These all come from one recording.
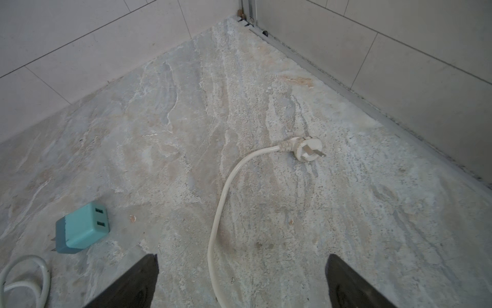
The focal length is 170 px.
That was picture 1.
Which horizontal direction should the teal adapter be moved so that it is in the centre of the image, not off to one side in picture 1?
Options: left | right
right

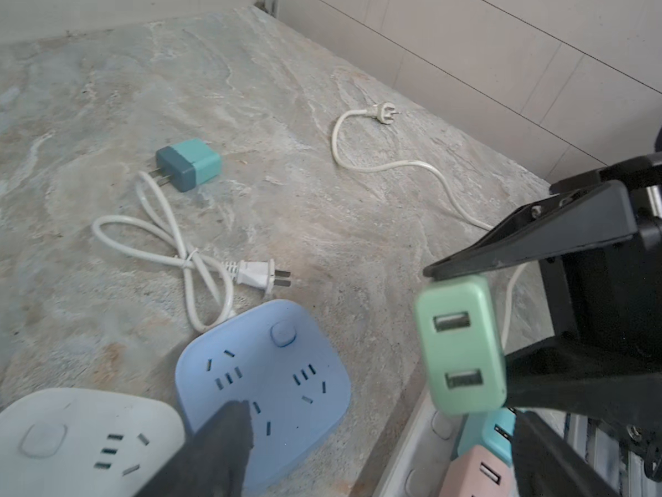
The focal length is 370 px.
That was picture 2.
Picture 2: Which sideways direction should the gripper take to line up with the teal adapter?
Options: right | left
right

